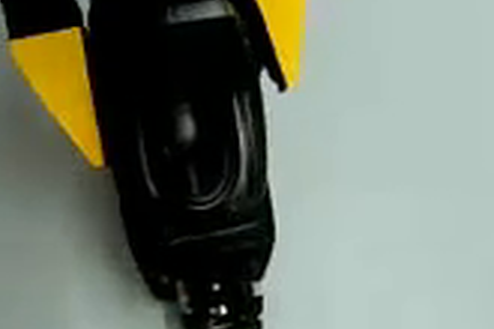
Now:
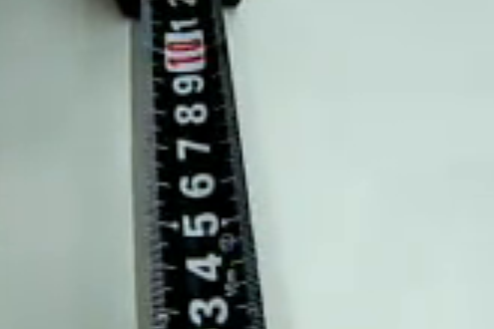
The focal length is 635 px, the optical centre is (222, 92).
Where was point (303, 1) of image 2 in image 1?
[323, 250]
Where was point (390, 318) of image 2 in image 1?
out of view
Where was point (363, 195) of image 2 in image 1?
out of view
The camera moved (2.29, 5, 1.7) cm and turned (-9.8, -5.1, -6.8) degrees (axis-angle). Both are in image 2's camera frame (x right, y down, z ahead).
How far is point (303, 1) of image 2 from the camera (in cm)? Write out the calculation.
Same point in image 1: (323, 250)
Lens distortion: too large to triangulate
Estimated depth ≈ 19.1 cm
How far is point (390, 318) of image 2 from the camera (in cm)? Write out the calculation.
Same point in image 1: out of view, so can't triangulate
Estimated depth ≈ 13.5 cm
